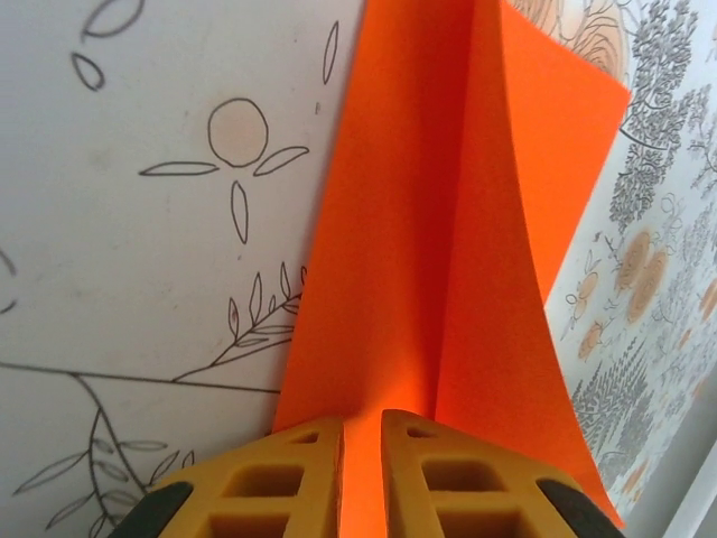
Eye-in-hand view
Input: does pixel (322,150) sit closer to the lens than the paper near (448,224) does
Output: Yes
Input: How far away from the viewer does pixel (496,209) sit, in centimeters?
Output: Approximately 8.5 cm
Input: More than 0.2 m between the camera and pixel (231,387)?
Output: No
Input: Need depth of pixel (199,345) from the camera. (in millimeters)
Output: Approximately 69 mm
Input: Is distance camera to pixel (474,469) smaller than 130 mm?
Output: Yes
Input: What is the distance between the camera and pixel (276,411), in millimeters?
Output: Approximately 85 mm
